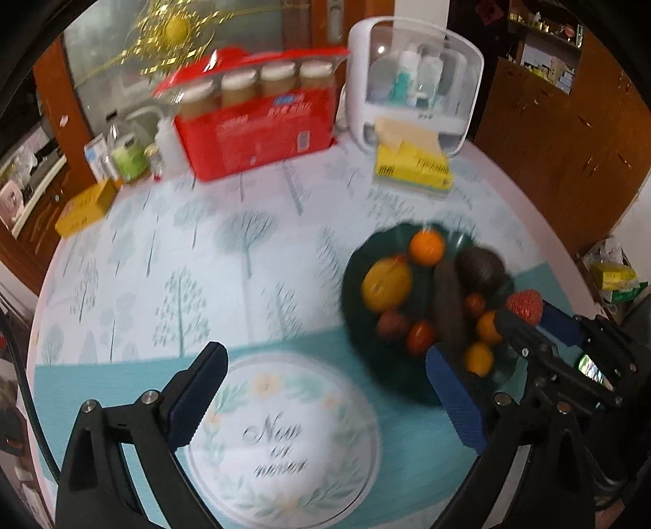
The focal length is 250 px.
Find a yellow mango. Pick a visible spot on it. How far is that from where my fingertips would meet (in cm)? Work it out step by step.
Where the fingertips would meet: at (323, 340), depth: about 13.1 cm
Yellow mango: at (387, 283), depth: about 23.9 cm
Ahead = object depth - fingertip depth = 23.9 - 13.1 = 10.8 cm
Right of the fingertips: about 6.2 cm
Down from the fingertips: about -2.7 cm
Straight-line distance = sqrt(ahead^2 + right^2 + down^2) = sqrt(10.8^2 + 6.2^2 + (-2.7)^2) = 12.7 cm
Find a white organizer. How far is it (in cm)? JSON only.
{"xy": [415, 81], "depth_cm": 36.8}
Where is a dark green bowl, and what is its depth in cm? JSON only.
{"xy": [358, 285], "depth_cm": 27.3}
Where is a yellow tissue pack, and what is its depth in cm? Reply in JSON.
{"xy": [411, 167], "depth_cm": 35.5}
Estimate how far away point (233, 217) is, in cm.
36.0
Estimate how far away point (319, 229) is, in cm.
34.3
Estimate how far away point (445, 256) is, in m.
0.307
